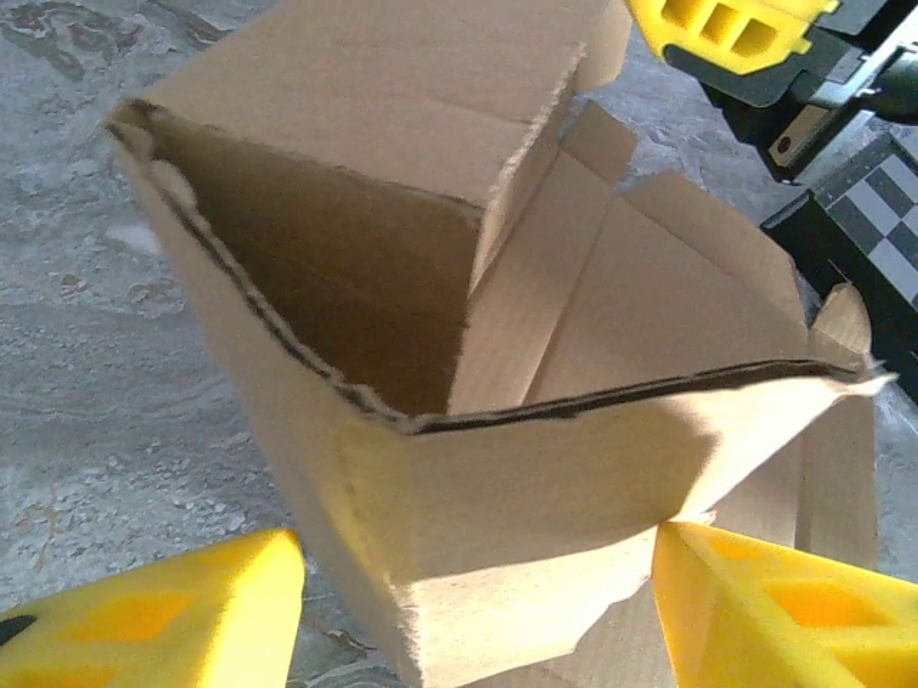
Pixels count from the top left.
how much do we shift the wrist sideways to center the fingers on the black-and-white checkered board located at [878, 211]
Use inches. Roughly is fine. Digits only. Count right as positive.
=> 12
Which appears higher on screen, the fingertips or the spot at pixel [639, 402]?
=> the spot at pixel [639, 402]
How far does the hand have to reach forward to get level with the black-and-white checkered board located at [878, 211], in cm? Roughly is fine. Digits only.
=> 34
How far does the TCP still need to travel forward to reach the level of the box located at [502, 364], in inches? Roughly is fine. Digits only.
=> 7
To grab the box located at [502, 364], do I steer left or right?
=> right
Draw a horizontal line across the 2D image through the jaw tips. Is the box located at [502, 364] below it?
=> no
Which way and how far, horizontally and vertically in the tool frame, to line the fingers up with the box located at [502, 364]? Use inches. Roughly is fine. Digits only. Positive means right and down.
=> 1, 2
